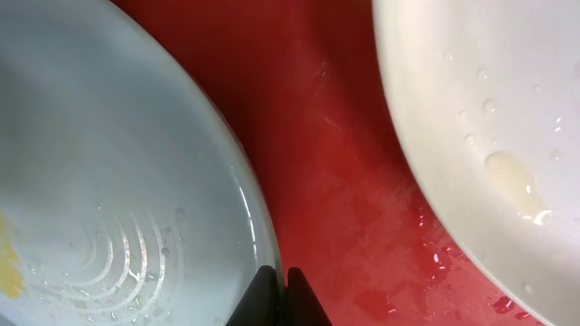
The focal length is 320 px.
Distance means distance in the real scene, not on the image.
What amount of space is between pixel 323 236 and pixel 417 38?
0.207 ft

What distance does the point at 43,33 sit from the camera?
0.292 ft

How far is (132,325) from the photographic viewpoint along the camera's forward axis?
0.120 meters

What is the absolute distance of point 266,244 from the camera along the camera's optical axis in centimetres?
10.3

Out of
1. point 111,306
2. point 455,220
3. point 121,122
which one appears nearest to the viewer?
point 455,220

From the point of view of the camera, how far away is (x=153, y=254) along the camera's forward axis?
10.8 cm

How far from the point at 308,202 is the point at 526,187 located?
0.059m

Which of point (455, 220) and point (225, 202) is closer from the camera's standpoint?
point (455, 220)

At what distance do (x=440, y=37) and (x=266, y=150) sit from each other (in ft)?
0.179

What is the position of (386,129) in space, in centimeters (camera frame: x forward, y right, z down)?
(9.0, 2.7, -0.9)

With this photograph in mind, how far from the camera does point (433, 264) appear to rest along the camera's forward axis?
101 mm

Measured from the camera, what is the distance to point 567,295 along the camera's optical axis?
8.2 centimetres

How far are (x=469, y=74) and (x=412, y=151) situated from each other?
1.05 inches

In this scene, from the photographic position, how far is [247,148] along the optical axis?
0.099 metres

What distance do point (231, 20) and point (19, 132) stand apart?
0.081m

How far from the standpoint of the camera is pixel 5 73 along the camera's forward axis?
0.316ft

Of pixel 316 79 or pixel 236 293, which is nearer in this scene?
pixel 316 79

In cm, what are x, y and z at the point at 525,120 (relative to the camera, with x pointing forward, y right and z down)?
(8.0, 5.8, -1.1)

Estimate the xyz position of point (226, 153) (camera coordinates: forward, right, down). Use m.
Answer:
(0.094, -0.019, -0.003)

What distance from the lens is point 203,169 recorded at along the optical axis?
0.096 m

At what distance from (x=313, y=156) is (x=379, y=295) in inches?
2.10

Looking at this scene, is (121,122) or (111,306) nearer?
(121,122)

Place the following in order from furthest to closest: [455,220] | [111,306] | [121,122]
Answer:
1. [111,306]
2. [121,122]
3. [455,220]
